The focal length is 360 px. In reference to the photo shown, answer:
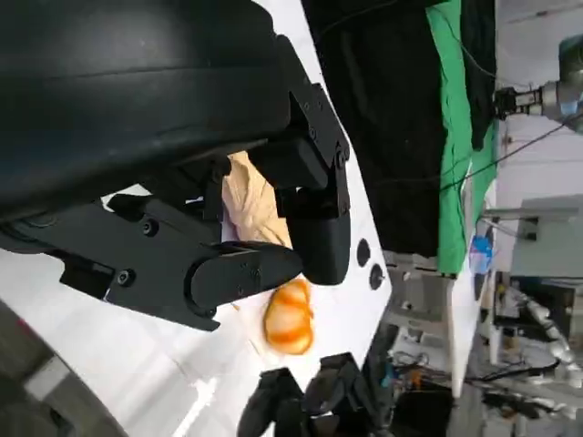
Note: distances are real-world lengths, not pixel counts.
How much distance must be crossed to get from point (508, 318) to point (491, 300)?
0.225 metres

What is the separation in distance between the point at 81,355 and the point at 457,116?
96.4 centimetres

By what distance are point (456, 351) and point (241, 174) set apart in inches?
48.03

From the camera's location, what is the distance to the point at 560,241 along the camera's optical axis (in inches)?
49.69

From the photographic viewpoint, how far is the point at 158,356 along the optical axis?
341 millimetres

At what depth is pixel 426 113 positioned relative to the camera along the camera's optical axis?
0.895 m

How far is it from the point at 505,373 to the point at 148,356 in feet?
7.468

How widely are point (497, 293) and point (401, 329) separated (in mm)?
762

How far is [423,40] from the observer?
819mm

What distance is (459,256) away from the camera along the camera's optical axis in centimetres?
105.4

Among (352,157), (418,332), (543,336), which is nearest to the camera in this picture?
(352,157)

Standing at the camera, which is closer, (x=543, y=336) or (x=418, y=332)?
(x=543, y=336)

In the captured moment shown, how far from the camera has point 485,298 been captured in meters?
2.231

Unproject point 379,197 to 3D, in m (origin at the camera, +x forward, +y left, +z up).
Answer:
(1.079, -0.249, 0.069)

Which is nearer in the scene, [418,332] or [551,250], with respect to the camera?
[551,250]

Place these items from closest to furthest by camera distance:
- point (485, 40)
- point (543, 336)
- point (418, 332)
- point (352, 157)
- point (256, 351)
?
point (256, 351) → point (352, 157) → point (485, 40) → point (543, 336) → point (418, 332)

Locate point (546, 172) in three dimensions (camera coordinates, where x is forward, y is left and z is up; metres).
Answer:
(1.721, -1.212, 0.231)

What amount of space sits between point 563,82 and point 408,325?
3.149ft

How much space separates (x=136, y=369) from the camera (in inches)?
12.67

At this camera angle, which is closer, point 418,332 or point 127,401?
point 127,401

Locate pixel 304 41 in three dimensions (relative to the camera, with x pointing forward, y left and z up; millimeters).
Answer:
(550, -13, 276)

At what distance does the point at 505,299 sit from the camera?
2605mm

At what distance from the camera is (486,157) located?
1.313 m
